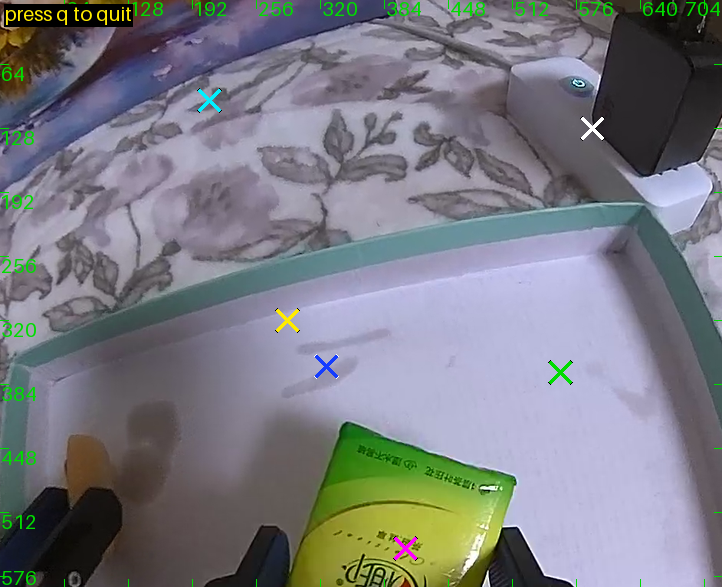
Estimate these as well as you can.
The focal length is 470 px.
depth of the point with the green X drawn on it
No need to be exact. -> Maybe 162 millimetres.
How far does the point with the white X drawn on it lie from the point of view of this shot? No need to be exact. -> Approximately 195 millimetres.
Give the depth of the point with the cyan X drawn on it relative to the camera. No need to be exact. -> 311 millimetres or so.
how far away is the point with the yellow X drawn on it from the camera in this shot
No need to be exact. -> Roughly 194 millimetres.
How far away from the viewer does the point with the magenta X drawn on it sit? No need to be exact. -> Looks like 96 millimetres.
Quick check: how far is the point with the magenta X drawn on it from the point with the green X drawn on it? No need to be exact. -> The distance is about 97 millimetres.
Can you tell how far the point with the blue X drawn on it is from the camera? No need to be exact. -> Roughly 180 millimetres from the viewpoint.
